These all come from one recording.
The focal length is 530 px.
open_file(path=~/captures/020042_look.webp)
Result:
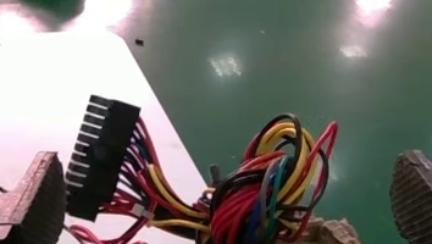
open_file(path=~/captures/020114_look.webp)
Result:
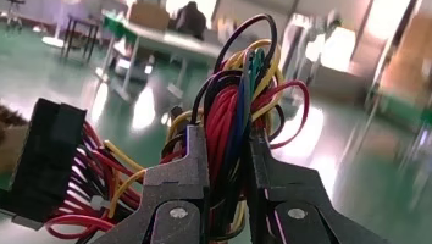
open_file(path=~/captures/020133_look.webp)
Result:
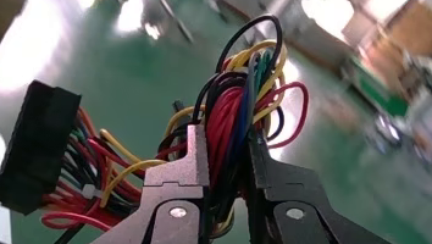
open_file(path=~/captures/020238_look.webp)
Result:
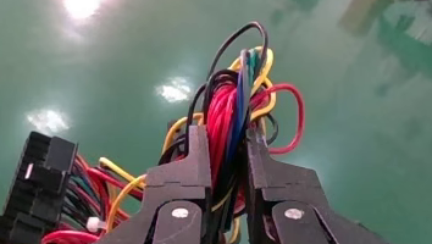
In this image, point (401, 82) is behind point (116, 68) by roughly 152cm.
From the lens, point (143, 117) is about 225cm away.
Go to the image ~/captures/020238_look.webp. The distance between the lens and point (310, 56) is 364cm.
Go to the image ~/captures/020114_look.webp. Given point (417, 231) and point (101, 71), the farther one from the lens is point (101, 71).
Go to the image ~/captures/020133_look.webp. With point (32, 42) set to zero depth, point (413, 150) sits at 460cm.
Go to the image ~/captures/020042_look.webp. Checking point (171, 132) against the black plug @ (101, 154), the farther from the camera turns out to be point (171, 132).
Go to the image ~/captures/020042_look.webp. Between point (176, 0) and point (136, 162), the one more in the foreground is point (136, 162).
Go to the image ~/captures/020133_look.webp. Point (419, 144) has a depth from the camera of 793cm.
